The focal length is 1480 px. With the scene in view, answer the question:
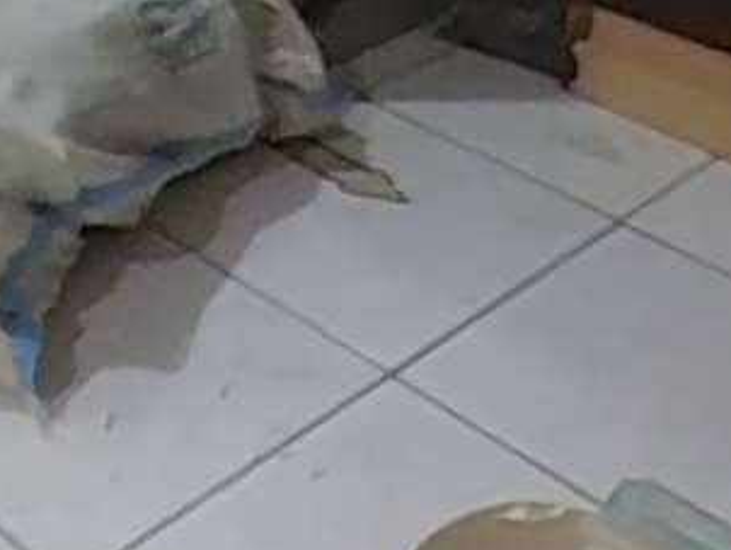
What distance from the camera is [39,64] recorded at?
0.958 metres

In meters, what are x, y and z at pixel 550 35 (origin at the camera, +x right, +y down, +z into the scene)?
(0.168, -0.218, 1.352)

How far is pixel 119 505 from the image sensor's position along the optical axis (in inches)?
36.36

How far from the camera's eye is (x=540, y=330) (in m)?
1.066

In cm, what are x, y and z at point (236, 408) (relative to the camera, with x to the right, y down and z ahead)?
(-8.9, 9.1, 100.9)

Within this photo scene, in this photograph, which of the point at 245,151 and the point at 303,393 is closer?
the point at 303,393

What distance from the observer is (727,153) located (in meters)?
1.282

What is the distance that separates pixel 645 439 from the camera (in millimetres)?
1044

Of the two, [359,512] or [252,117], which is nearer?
[359,512]

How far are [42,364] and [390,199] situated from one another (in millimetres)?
346

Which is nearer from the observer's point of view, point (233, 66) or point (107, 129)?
point (107, 129)

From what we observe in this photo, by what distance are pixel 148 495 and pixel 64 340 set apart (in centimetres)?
15.2

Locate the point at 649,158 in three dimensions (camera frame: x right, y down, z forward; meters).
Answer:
(0.245, -0.101, 1.292)

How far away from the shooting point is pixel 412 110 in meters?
1.273

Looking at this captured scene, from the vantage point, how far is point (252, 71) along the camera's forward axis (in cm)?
117.9

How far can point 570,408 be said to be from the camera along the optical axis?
1034mm

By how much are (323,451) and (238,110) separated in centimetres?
31.3

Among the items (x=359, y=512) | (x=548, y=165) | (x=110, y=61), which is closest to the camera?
(x=359, y=512)

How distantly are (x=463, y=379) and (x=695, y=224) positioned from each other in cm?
29.5

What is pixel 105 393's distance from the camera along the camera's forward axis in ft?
3.291

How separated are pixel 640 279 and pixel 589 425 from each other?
157 millimetres

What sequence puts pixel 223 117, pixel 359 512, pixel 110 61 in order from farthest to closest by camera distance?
pixel 223 117 → pixel 110 61 → pixel 359 512

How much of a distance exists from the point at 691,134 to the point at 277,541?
0.579 m
